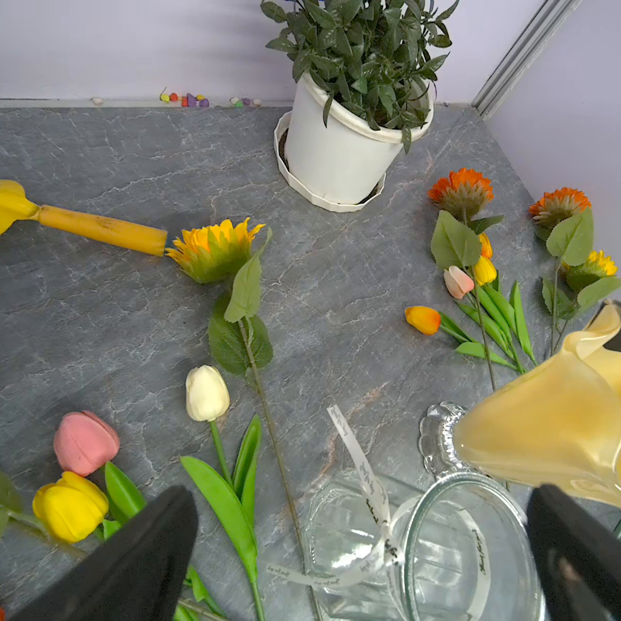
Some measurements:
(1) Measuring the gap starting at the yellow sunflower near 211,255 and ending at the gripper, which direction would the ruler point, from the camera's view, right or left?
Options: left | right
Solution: right
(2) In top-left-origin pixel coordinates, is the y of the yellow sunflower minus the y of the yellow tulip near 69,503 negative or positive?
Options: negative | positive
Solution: negative
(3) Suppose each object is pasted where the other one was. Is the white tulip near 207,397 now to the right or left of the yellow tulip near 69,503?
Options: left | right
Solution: left
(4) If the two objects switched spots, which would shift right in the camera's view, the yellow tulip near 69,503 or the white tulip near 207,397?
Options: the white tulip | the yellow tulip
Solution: the yellow tulip
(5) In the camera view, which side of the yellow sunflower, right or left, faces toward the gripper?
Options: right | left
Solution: right
